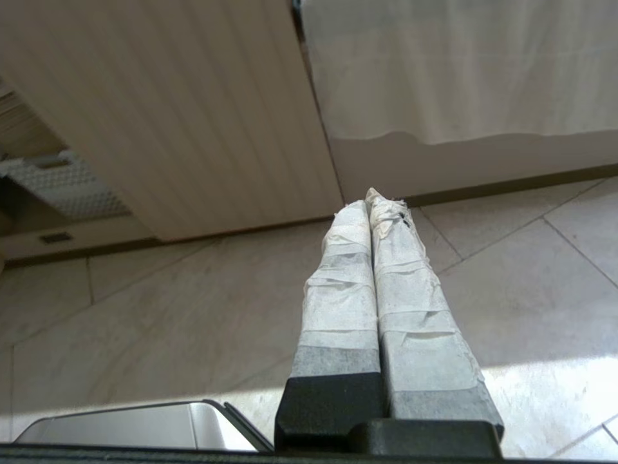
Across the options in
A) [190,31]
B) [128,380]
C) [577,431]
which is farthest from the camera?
[128,380]

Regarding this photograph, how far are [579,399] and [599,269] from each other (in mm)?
239

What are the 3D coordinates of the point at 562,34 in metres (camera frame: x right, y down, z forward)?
(0.351, -0.273, 0.544)

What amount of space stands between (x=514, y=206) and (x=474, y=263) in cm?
15.8

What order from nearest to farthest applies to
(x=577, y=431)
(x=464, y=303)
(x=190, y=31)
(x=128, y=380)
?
1. (x=190, y=31)
2. (x=577, y=431)
3. (x=464, y=303)
4. (x=128, y=380)

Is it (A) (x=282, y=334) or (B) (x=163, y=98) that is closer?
(B) (x=163, y=98)

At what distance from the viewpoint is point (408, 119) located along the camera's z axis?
646mm

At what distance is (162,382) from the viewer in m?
0.788

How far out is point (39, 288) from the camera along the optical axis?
100.7cm

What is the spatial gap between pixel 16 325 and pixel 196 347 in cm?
46.2

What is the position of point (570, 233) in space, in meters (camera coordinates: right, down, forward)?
(0.497, 0.003, 0.750)

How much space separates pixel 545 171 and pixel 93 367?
971 millimetres

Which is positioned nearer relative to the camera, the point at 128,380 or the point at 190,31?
the point at 190,31

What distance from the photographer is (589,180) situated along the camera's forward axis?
80.2 centimetres

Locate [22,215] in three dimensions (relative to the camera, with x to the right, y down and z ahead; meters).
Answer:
(-0.689, -0.040, 1.039)

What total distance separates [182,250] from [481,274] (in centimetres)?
64.4

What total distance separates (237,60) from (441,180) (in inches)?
17.19

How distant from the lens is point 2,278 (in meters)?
1.052

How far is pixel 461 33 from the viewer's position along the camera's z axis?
54.1 cm

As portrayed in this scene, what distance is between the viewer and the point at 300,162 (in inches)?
28.55

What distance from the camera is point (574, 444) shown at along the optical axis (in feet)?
1.868

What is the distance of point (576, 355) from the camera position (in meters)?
0.634

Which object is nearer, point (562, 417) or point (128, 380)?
point (562, 417)
